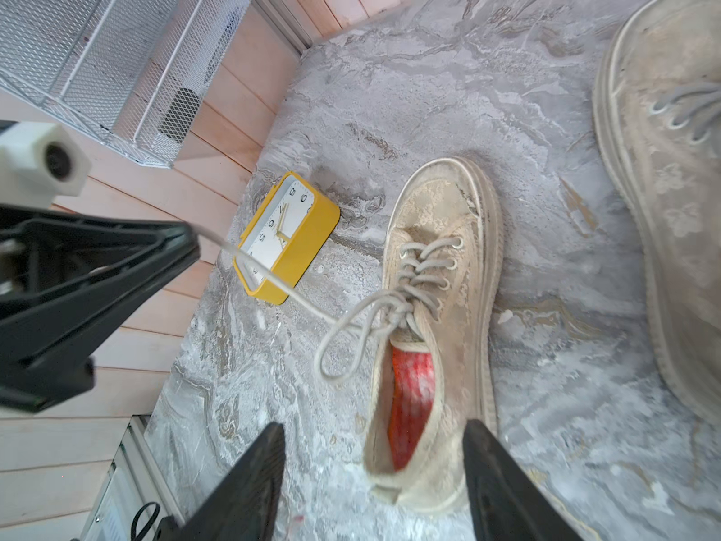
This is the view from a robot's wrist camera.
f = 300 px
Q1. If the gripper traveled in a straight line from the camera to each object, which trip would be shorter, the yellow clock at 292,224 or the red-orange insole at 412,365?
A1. the red-orange insole

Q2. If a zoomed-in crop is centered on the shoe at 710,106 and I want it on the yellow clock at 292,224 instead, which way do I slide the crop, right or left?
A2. left

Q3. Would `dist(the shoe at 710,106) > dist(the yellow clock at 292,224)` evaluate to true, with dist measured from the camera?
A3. no

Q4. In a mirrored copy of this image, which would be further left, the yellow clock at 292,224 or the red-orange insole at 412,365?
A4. the red-orange insole

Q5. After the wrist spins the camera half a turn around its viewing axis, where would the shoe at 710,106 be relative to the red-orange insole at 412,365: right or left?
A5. left

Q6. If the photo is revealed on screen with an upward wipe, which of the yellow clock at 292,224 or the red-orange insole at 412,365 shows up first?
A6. the red-orange insole

